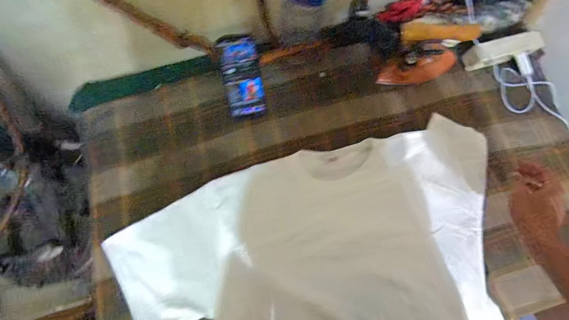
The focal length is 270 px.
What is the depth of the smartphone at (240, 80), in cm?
58.5
